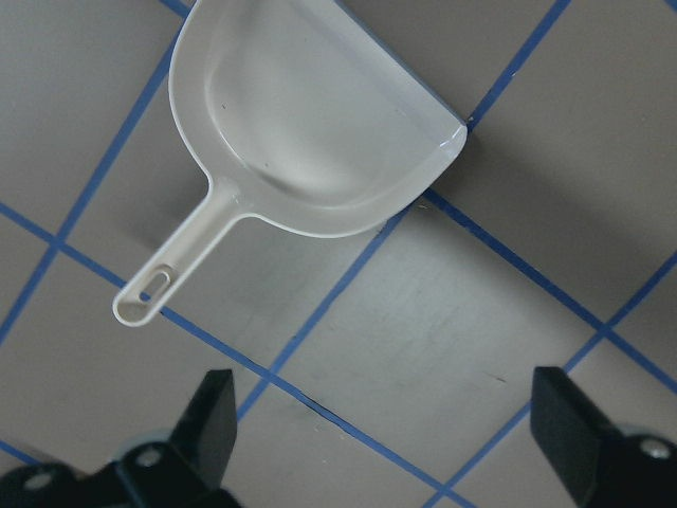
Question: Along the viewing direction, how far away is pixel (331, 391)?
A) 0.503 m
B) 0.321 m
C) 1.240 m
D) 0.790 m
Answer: A

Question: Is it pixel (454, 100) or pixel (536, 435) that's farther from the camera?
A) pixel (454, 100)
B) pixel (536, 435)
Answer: A

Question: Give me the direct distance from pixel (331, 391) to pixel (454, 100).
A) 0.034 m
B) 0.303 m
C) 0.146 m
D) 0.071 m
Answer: B

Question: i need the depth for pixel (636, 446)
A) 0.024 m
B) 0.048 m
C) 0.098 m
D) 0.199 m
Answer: C

